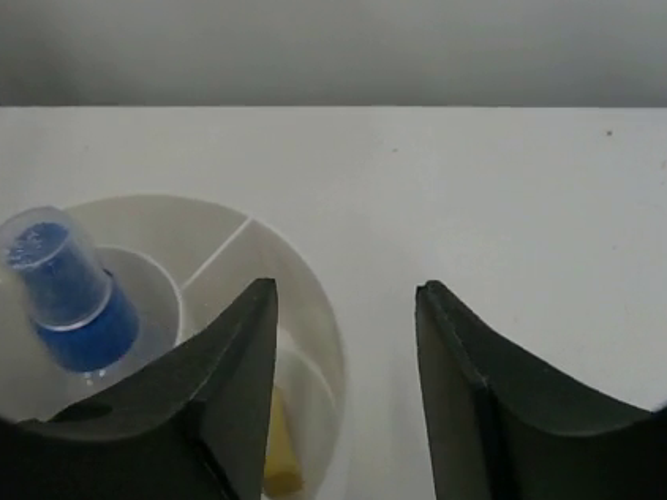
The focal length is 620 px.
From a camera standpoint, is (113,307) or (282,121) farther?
(282,121)

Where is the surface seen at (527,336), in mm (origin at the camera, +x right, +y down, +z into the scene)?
(91, 40, 293)

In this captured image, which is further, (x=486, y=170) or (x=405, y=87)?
(x=405, y=87)

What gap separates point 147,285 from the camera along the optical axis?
0.587 feet

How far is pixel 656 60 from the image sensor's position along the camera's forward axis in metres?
0.469

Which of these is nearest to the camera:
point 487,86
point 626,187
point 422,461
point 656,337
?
point 422,461

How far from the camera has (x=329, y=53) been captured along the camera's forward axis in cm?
48.0

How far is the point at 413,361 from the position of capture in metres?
0.288

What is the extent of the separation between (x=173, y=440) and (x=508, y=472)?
35mm

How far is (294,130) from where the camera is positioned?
38.8cm

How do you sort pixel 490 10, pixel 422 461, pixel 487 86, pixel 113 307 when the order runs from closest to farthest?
pixel 113 307
pixel 422 461
pixel 490 10
pixel 487 86

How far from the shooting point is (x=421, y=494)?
0.252 metres

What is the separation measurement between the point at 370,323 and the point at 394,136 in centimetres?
13.4

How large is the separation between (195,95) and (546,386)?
1.575 feet

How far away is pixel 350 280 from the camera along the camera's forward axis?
316mm

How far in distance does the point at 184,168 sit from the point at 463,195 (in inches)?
6.47

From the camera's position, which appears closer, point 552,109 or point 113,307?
point 113,307

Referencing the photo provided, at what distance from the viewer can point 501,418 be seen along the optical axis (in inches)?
2.82

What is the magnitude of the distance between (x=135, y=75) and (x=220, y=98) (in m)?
0.071

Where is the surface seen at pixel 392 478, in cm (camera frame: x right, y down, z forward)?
(2.4, 9.2, 25.6)

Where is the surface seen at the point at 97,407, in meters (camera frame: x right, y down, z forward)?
(-0.030, 0.020, 0.081)

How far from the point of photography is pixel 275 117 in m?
0.397
